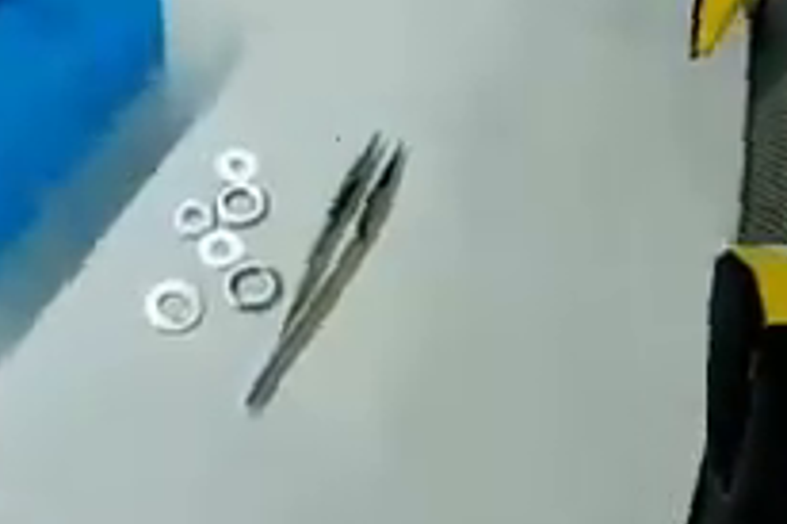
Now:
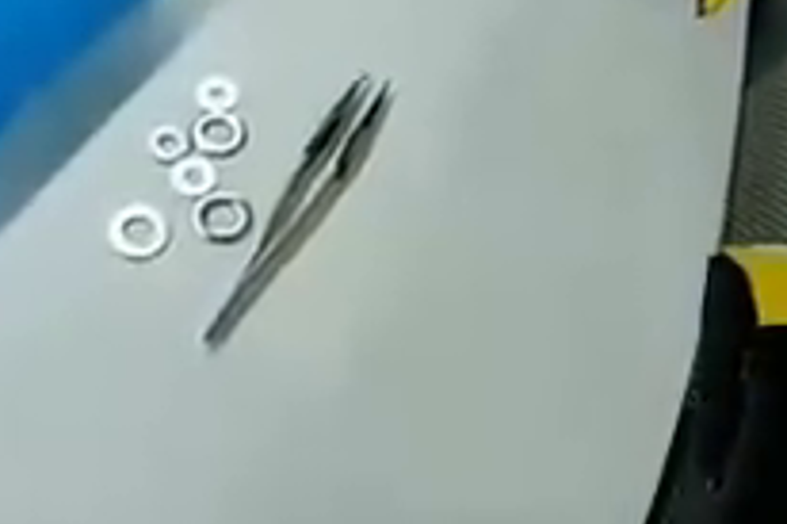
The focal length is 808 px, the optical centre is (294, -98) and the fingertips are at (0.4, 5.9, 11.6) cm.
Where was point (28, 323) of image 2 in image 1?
[71, 401]
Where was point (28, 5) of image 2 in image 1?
[40, 92]
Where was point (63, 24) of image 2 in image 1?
[76, 108]
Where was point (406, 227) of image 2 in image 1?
[427, 285]
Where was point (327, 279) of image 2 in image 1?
[354, 341]
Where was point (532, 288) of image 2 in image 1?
[551, 336]
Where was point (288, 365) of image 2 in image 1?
[324, 426]
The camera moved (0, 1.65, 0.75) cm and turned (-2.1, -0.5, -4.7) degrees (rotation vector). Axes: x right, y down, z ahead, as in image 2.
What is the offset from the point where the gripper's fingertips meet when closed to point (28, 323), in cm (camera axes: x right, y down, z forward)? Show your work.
Match in image 1: (71, 401)
Lens distortion: too large to triangulate
Depth: about 21.1 cm
Right of the camera: about -8.1 cm
Down from the camera: about 12.7 cm
From the fingertips = (right, down, depth) - fingertips = (-8.1, 12.7, 21.1) - (0.4, 5.9, 11.6) = (-8.5, 6.8, 9.5) cm
Between the fingers? no
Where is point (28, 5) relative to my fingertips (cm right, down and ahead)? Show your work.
Match in image 1: (40, 92)
Lens distortion: too large to triangulate
Depth: about 26.0 cm
Right of the camera: about -9.0 cm
Down from the camera: about 3.5 cm
From the fingertips = (right, down, depth) - fingertips = (-9.0, 3.5, 26.0) - (0.4, 5.9, 11.6) = (-9.4, -2.4, 14.4) cm
Between the fingers? no
